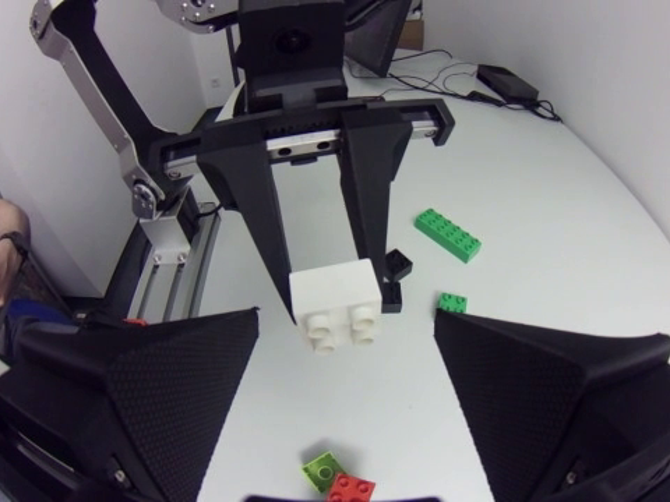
How far is point [175, 84] away from point [313, 446]?
a) 85.6 centimetres b) 255.0 centimetres c) 147.7 centimetres
Answer: b) 255.0 centimetres
What's the distance between point [324, 452] and point [173, 73]?
a) 562.4 centimetres b) 118.0 centimetres c) 54.0 centimetres d) 257.6 centimetres
Answer: d) 257.6 centimetres
Compute the depth of point [313, 446] in camera coordinates.
a) 26.2 centimetres b) 12.2 centimetres
Answer: a) 26.2 centimetres
Please report the distance between the lens and point [173, 73].
a) 109.9 centimetres b) 192.4 centimetres
Answer: b) 192.4 centimetres
Checking: how far is point [175, 84] from my camera right now?
a) 197.3 centimetres b) 280.5 centimetres
Answer: a) 197.3 centimetres
Tell me how far into the scene point [278, 488] sits, measured from the camera.
a) 40.8 centimetres b) 71.4 centimetres c) 23.3 centimetres
Answer: c) 23.3 centimetres
